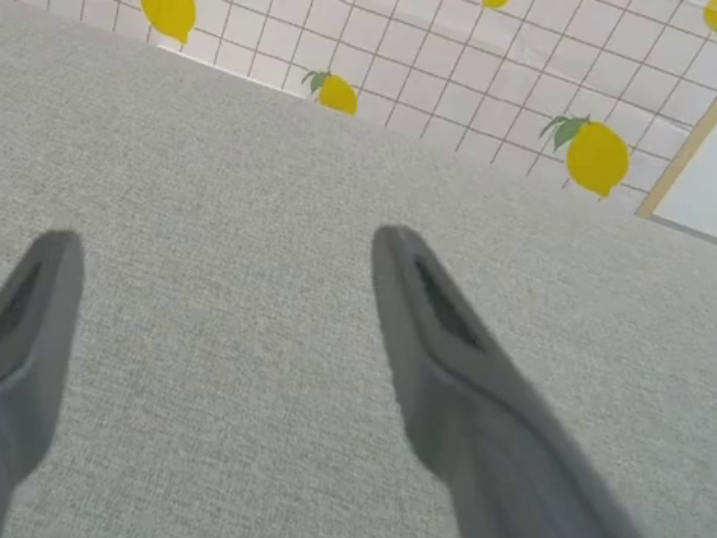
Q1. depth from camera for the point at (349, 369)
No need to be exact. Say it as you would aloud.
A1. twenty-eight centimetres

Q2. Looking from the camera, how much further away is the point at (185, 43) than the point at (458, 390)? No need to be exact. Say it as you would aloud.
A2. eighty-five centimetres

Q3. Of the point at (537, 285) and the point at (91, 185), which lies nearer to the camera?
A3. the point at (91, 185)

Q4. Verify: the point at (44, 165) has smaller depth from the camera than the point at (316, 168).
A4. yes

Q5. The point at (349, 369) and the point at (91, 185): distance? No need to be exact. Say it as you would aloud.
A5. thirteen centimetres

